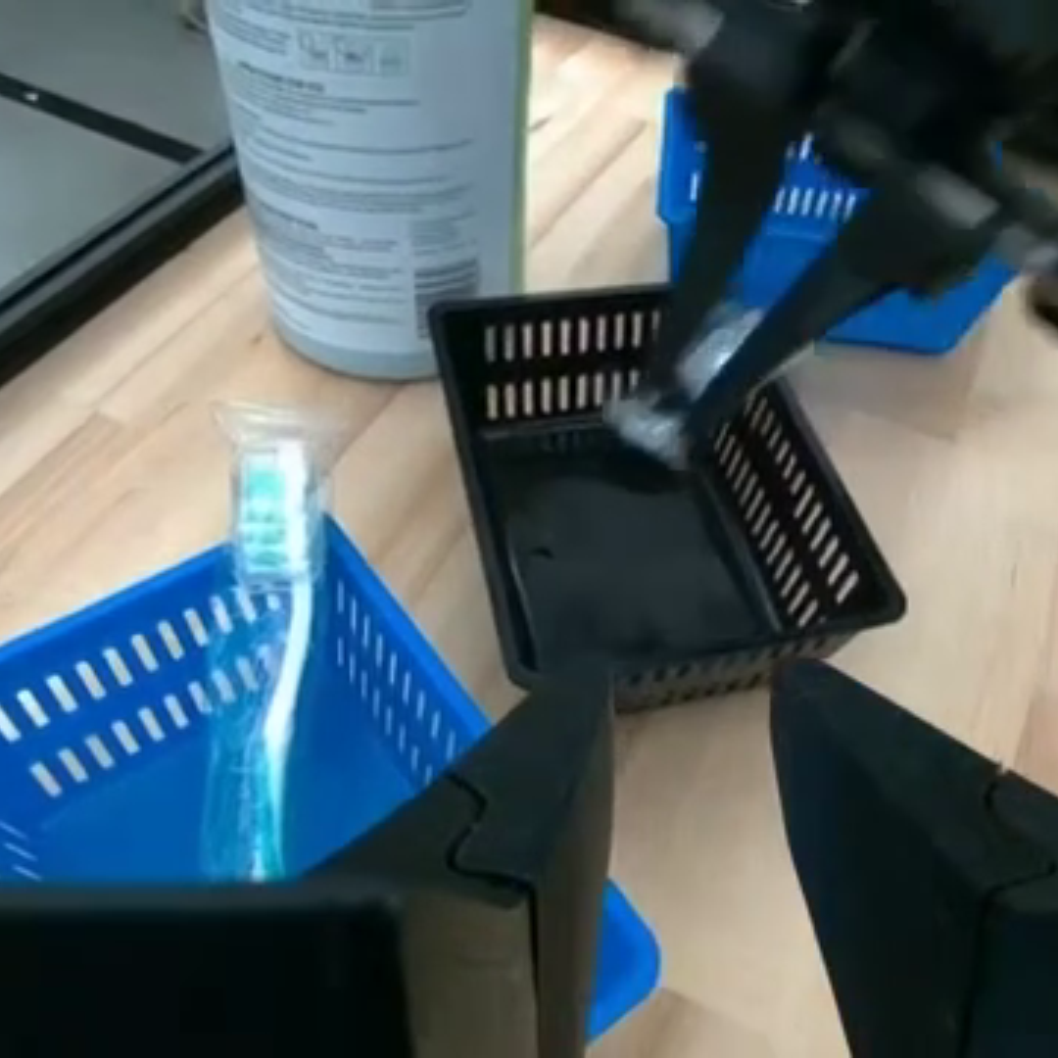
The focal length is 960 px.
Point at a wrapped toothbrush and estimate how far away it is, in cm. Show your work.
Pixel: (265, 630)
Edge pixels: (214, 640), (308, 647)
Size in pixels = √((308 - 214)² + (647 - 640)²) = 94 px
Real size ≈ 2.4 cm
Distance = focal length × real size / size in pixels = 960 × 2.4 / 94 = 24.5 cm
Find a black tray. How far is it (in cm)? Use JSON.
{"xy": [662, 545], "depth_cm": 33.4}
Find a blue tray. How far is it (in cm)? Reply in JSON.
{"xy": [136, 721], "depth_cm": 26.0}
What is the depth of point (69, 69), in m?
2.155
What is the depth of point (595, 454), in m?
0.358
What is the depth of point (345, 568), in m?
0.250
